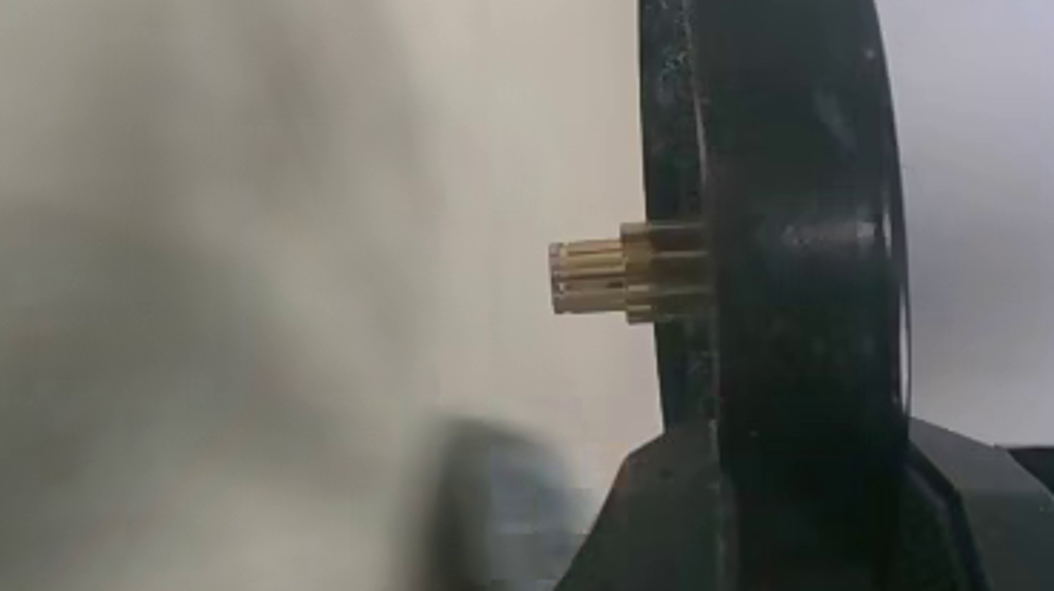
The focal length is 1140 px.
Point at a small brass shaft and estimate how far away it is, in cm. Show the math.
Position in the image: (646, 272)
Opposite edges: (626, 224), (633, 321)
Size in the image = sqrt((633 - 626)**2 + (321 - 224)**2) = 97 px
Actual size ~ 1.1 cm
Depth = focal length * actual size / size in the image = 1140 * 1.1 / 97 = 12.9 cm
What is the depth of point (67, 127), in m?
0.111
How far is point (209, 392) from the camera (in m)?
0.128
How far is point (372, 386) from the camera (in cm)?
17.0
